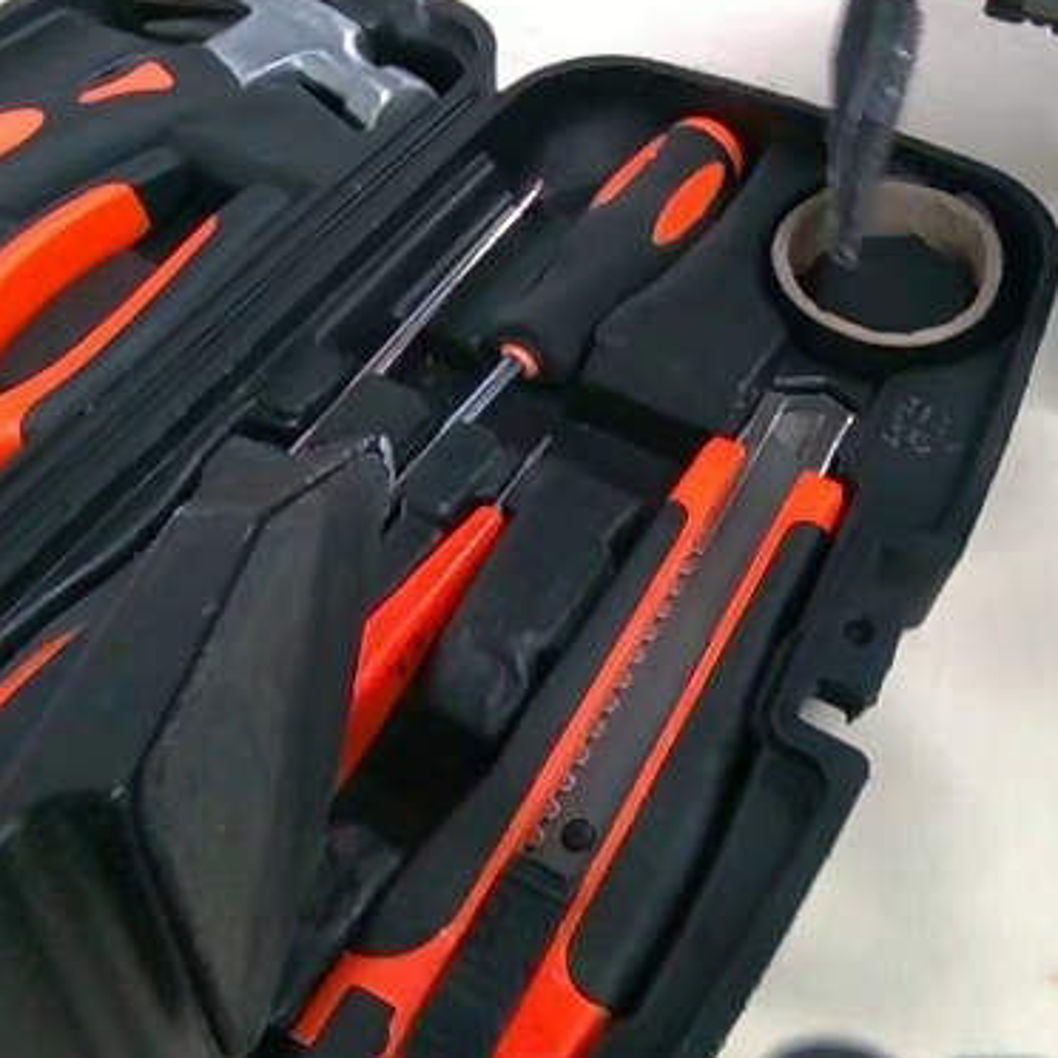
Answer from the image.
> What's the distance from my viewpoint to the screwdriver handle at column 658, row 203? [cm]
25.3cm
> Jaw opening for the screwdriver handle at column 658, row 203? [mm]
21mm
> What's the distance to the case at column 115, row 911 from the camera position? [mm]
60mm
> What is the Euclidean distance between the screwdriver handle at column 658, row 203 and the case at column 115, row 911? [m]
0.208m
